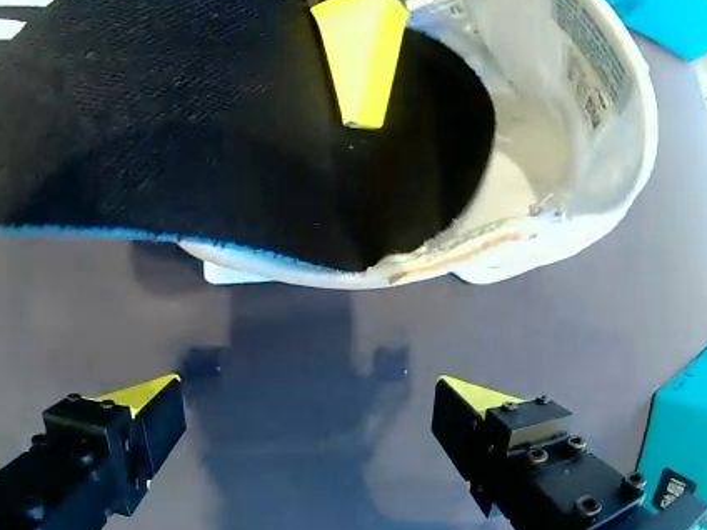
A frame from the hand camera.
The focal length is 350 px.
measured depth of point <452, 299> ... 8.2 in
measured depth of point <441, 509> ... 8.3 in
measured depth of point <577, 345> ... 8.9 in
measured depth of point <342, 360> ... 7.8 in
